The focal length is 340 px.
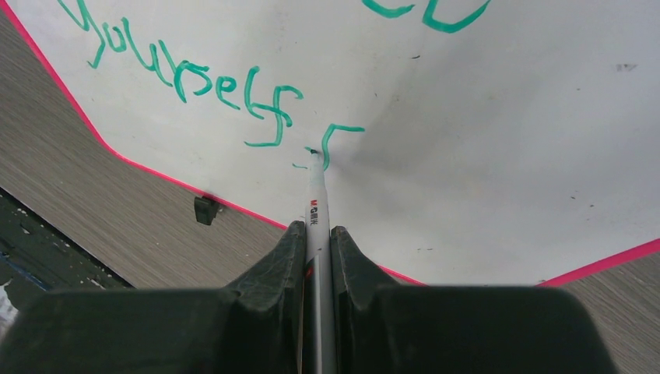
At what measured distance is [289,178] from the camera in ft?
0.709

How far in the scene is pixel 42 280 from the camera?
36.0 centimetres

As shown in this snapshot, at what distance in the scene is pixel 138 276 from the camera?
34.6cm

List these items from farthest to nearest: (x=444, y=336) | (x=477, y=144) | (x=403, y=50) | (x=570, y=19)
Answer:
(x=477, y=144), (x=403, y=50), (x=570, y=19), (x=444, y=336)

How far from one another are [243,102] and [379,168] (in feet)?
0.253

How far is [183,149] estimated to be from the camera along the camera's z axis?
0.237 metres

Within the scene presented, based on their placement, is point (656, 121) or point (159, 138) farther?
point (159, 138)

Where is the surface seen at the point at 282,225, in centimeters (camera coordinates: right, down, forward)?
(-3.7, 2.9, 28.3)

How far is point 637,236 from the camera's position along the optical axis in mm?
146

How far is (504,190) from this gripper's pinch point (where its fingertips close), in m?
0.087

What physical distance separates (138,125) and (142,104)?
0.098 feet

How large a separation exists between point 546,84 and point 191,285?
33.7 centimetres

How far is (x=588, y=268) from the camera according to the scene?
0.580ft

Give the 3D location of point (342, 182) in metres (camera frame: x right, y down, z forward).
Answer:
(0.009, -0.005, 0.197)

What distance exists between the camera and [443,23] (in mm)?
105

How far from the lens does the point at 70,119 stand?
0.322m

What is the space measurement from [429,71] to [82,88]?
0.224 meters

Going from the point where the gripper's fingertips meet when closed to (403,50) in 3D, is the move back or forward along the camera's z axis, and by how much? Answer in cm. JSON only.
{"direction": "back", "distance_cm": 3.3}

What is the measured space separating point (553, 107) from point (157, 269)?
354 mm

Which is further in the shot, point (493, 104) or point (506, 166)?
point (506, 166)

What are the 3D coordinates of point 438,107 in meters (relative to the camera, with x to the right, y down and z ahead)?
(0.044, -0.032, 0.130)

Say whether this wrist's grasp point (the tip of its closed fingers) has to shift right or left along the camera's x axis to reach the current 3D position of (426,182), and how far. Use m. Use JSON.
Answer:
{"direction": "right", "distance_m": 0.053}

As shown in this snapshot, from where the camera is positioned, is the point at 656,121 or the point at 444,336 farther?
the point at 656,121

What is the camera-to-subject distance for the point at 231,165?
23.0cm

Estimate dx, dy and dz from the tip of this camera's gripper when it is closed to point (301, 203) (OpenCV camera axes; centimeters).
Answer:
(-1.4, -0.9, 8.9)

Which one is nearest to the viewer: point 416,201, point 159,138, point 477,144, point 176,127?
point 477,144

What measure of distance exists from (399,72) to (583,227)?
11.4 cm
